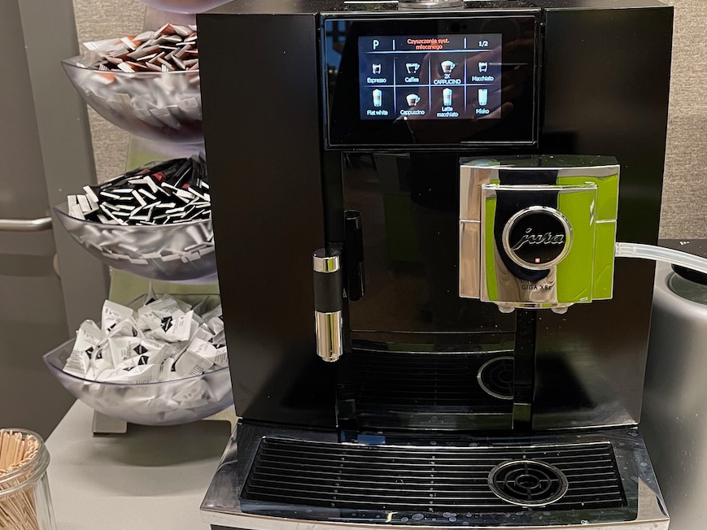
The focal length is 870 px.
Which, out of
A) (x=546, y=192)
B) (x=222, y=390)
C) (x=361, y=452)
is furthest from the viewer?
(x=222, y=390)

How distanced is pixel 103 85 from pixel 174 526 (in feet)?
1.42

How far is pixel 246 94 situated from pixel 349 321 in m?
0.21

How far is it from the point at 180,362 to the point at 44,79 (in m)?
0.43

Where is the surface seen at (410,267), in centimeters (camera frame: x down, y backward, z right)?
(0, -71, 5)

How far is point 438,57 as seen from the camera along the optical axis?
625 mm

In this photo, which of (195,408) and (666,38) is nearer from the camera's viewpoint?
(666,38)

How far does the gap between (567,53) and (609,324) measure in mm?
227

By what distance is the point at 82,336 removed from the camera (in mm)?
945

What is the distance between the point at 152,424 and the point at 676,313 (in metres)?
0.53

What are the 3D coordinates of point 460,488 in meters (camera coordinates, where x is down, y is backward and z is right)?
(0.18, -0.69, 0.08)

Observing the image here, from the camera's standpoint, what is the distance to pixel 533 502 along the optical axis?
67cm

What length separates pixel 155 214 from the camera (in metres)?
0.87

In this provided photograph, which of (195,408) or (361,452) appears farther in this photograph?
(195,408)

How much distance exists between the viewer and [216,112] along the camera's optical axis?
67cm

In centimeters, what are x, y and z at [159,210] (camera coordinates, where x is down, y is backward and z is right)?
(-6, -87, -19)

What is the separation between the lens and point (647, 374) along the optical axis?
0.80 meters

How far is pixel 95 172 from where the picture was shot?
113cm

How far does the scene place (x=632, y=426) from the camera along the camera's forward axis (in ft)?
2.44

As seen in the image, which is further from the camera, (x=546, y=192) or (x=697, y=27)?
(x=697, y=27)

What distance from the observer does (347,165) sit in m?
0.68

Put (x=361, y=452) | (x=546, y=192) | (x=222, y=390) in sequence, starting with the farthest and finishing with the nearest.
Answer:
(x=222, y=390)
(x=361, y=452)
(x=546, y=192)

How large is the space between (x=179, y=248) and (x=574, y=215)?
0.42 metres
